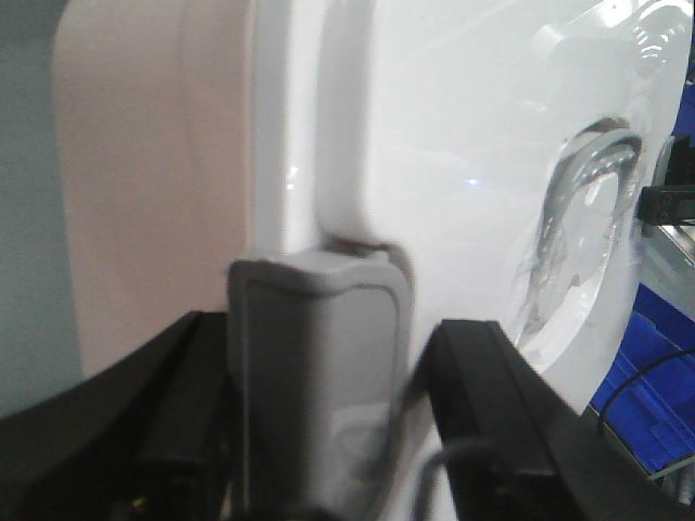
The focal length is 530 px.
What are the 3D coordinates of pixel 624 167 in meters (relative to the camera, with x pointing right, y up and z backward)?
(0.124, 0.029, -0.230)

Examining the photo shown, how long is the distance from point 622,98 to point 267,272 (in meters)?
0.177

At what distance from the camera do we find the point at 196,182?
105mm

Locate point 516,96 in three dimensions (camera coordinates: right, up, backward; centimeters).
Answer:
(4.4, 3.4, -13.1)

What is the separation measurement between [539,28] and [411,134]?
0.192 feet

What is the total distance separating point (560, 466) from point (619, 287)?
29.3cm

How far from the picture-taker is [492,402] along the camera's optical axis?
8.4 cm

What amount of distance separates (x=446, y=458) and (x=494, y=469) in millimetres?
19

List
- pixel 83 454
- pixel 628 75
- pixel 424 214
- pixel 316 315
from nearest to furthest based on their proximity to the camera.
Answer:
pixel 83 454
pixel 316 315
pixel 424 214
pixel 628 75

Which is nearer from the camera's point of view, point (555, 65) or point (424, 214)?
point (424, 214)

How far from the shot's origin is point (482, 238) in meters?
0.134

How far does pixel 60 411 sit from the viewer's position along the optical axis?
73 mm

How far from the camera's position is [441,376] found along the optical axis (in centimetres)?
10.3

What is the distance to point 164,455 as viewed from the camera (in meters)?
0.074

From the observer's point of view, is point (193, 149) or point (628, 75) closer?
point (193, 149)

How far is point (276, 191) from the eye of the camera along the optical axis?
9.3cm

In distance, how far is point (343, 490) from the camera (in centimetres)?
10.3

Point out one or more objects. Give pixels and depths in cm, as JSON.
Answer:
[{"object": "grey latch", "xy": [315, 381], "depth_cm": 8.9}, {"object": "pinkish wall", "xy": [152, 195], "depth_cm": 11.9}, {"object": "glossy white lid", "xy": [457, 163], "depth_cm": 11.7}]
